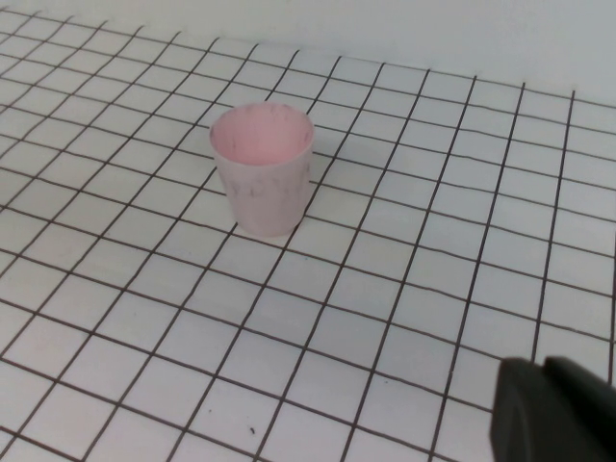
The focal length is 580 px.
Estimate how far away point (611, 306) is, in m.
0.44
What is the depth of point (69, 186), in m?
0.53
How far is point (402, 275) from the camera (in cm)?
45.6
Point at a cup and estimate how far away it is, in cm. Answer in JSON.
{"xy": [262, 172], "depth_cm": 41.8}
